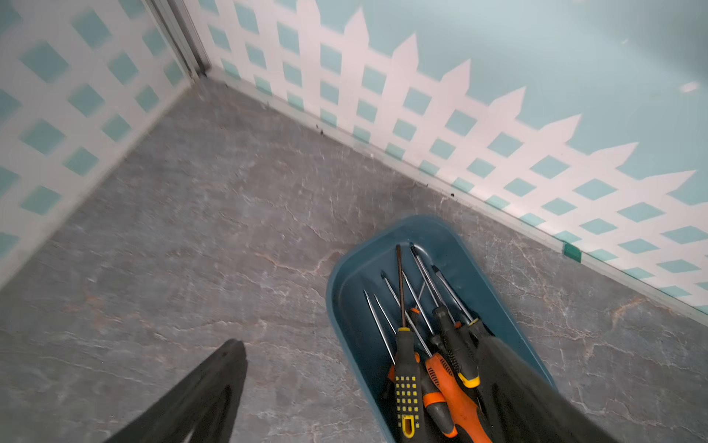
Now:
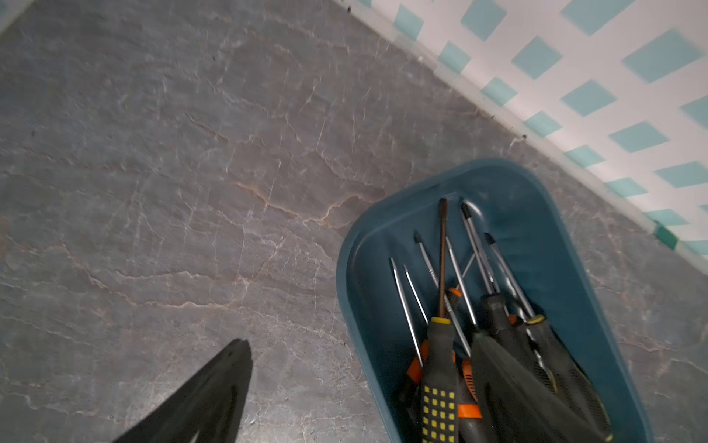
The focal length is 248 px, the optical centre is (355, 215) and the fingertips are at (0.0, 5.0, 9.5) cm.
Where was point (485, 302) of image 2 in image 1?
[435, 313]
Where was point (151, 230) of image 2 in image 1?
[197, 294]
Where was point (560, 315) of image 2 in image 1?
[488, 315]
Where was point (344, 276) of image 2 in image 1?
[331, 307]
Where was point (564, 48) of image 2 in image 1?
[456, 141]
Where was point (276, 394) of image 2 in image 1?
[291, 409]
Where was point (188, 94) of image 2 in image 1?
[221, 200]
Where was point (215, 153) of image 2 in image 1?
[239, 235]
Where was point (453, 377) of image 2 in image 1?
[414, 367]
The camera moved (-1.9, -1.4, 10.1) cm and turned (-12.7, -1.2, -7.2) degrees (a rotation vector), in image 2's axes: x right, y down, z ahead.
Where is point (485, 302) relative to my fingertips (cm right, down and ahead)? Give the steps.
Match in image 1: (435, 313)
Lens distortion: small
Corrected for the turn = (435, 313) rotated by (12.7, 1.2, 7.2) degrees = (427, 263)
Parallax in x = 427 − 485 = -58 px
Pixels from centre = 427 − 355 = 72 px
Depth = (focal length × move right − pixels from centre × move ahead) / parallax = (248 × (-1.9) − 72 × 10.1) / (-58) = (-471.2 − 727.2) / (-58) = -1198.4 / (-58) = 20.7 cm
Right of the camera ≈ 10.9 cm
Down from the camera ≈ 6.8 cm
From the fingertips = (right, down, depth) − fingertips = (10.9, 6.8, 20.7) − (0.0, 5.0, 9.5) = (10.9, 1.8, 11.2) cm
Between the fingers? no
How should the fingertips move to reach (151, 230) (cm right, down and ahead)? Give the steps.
Match in image 1: (197, 294)
Lens distortion: small
Corrected for the turn = (197, 294) rotated by (12.7, 1.2, 7.2) degrees = (205, 217)
Parallax in x = 205 − 151 = 54 px
Pixels from centre = 205 − 355 = -150 px
Depth = (focal length × move right − pixels from centre × move ahead) / parallax = (248 × (-1.9) − (-150) × 10.1) / 54 = (-471.2 − (-1515)) / 54 = 1043.8 / 54 = 19.3 cm
Right of the camera ≈ -16.0 cm
Down from the camera ≈ 1.1 cm
From the fingertips = (right, down, depth) − fingertips = (-16.0, 1.1, 19.3) − (0.0, 5.0, 9.5) = (-16.0, -3.9, 9.8) cm
Between the fingers? no
